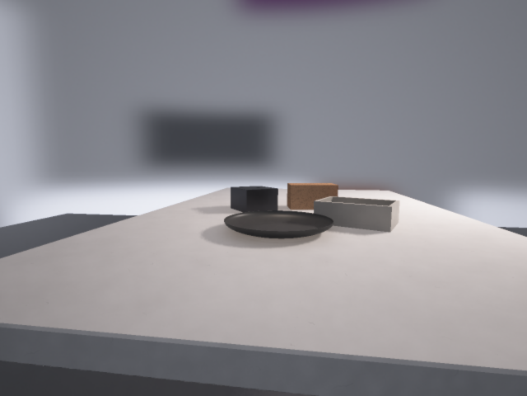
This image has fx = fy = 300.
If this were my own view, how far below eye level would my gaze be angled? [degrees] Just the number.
7

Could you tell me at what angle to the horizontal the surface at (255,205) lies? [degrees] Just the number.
90

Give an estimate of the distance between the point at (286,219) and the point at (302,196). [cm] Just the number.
17.2

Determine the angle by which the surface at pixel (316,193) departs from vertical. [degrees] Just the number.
0

